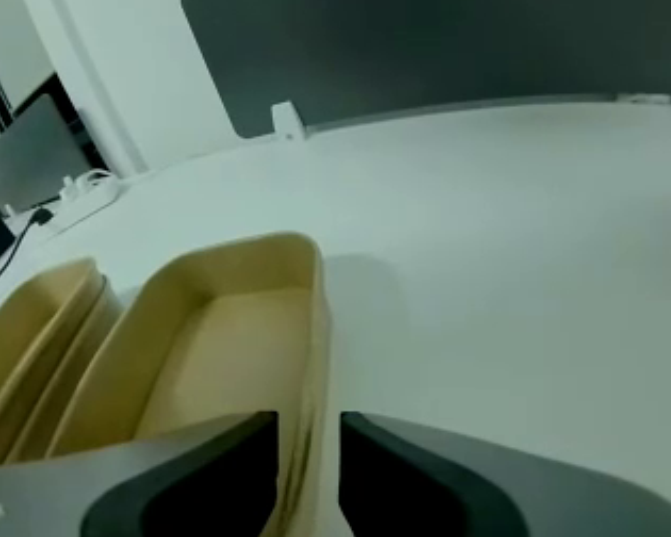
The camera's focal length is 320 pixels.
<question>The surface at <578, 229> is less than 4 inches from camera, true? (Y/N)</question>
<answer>N.</answer>
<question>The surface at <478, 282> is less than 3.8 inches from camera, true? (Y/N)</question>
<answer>N.</answer>
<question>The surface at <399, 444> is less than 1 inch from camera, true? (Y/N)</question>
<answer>N.</answer>
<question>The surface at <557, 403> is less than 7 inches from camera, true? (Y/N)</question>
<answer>Y.</answer>
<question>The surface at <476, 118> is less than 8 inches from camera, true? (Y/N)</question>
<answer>N.</answer>
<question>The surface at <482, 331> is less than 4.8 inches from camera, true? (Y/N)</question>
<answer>N.</answer>
